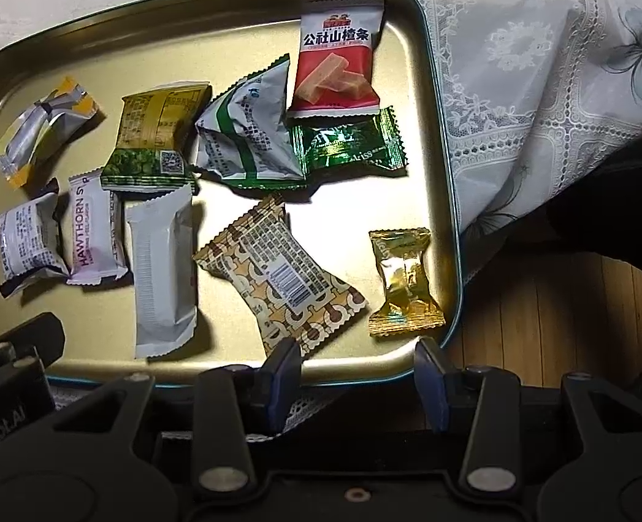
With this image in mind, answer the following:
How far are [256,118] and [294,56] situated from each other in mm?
60

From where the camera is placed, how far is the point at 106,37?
0.25 meters

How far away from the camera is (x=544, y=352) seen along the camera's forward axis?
0.48 meters

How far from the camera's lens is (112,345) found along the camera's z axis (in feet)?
0.73

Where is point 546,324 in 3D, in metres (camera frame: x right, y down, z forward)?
(0.260, 0.077, 0.482)

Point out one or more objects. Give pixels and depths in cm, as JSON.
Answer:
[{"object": "red packet", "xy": [337, 61], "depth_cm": 22.2}, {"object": "gold metal tray", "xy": [428, 37], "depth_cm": 19.7}, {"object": "gold candy", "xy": [403, 281], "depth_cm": 20.5}, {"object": "brown patterned packet", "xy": [282, 276], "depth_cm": 20.3}]

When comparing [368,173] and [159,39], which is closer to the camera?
[368,173]

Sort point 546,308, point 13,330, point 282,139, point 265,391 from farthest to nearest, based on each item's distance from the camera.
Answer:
point 546,308 → point 282,139 → point 13,330 → point 265,391

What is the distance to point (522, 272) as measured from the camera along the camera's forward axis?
0.49 meters

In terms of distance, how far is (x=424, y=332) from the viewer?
20.4 cm

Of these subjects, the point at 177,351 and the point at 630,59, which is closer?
the point at 177,351

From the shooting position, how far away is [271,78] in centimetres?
20.0

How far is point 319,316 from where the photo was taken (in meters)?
0.21

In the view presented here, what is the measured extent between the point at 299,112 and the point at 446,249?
0.332 feet

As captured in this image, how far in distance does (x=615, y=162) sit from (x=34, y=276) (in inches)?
13.91

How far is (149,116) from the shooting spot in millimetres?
216

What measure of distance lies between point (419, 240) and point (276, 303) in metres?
0.07

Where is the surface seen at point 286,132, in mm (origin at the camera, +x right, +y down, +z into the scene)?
(-17, -62, 217)
